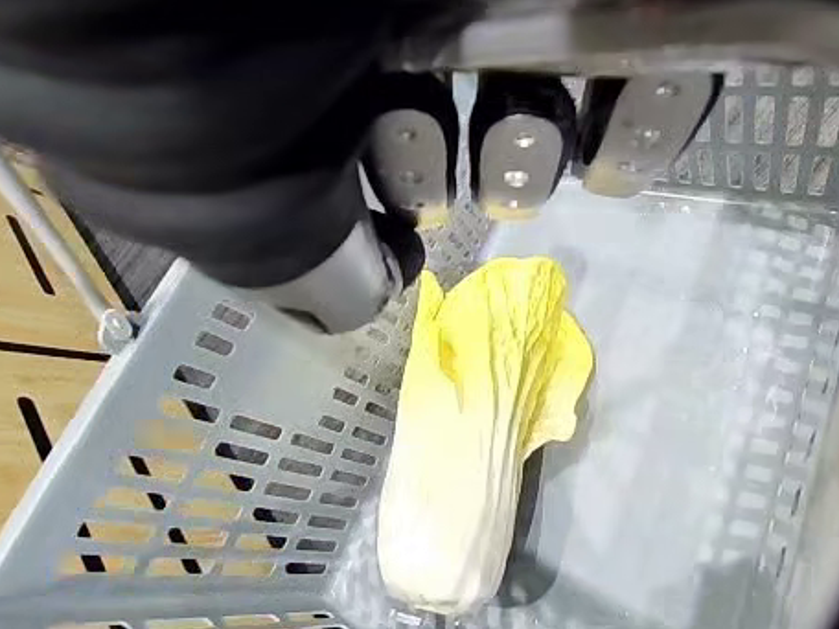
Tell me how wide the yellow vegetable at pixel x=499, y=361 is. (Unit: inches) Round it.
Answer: Around 3 inches, I'd say.
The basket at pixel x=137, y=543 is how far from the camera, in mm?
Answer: It's 236 millimeters away.
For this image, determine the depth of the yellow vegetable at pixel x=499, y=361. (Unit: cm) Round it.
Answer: Maybe 27 centimeters.
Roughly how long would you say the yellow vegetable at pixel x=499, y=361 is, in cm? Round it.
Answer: Approximately 17 centimeters.
